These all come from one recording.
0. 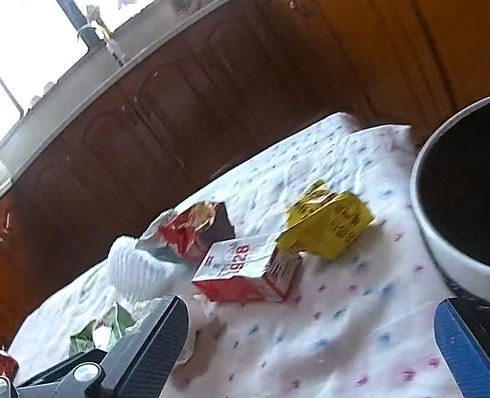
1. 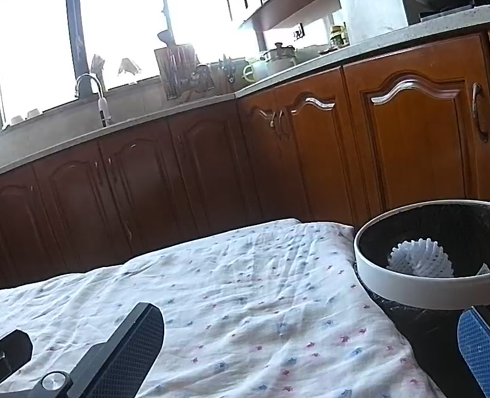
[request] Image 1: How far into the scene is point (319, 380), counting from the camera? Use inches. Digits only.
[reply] 8.8
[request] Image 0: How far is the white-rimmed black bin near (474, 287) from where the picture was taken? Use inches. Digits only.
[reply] 6.1
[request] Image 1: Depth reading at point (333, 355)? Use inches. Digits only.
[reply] 9.6
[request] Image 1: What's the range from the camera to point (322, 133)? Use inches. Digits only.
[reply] 42.7
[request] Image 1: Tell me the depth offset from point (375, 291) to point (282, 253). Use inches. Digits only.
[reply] 6.4
